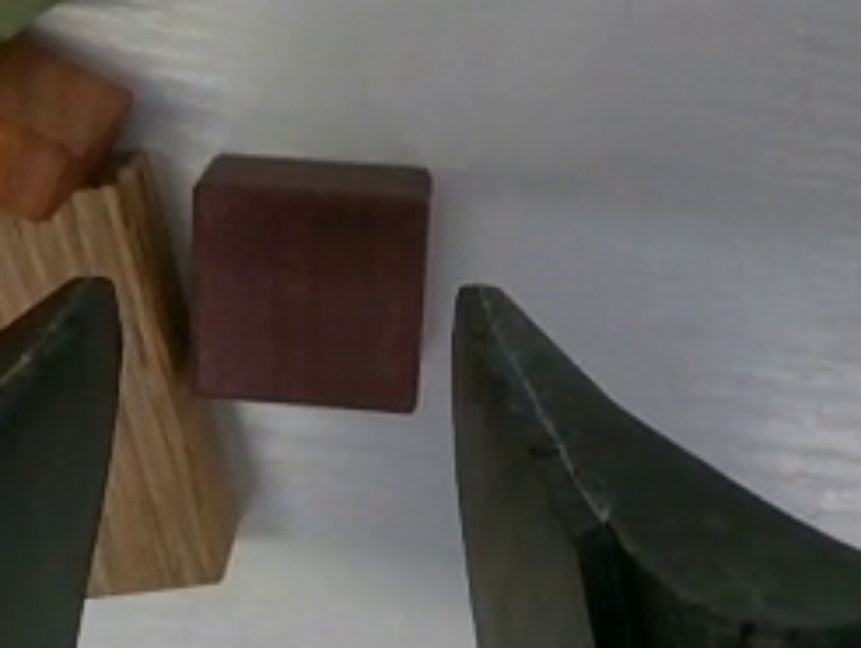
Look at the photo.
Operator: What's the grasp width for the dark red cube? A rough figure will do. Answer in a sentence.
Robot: A gripper closing on the dark red cube needs an opening of about 3 centimeters.
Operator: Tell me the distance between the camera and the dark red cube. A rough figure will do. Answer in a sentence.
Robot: Seen from the camera, the dark red cube lies at a depth of 17 centimeters.
